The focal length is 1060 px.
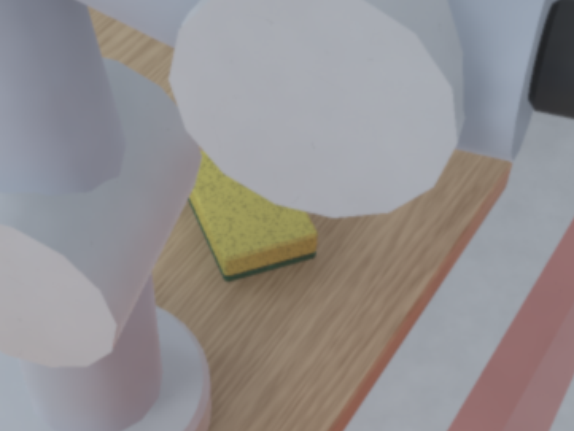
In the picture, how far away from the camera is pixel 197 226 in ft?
2.41

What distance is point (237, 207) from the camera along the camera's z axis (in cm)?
71.4

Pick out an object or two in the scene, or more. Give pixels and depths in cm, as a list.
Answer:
- sponge (248, 226): 70.3 cm

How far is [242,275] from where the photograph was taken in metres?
0.70

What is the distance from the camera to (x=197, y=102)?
373mm

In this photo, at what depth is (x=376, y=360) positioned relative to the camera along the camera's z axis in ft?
2.18

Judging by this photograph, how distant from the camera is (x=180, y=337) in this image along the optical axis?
0.63m
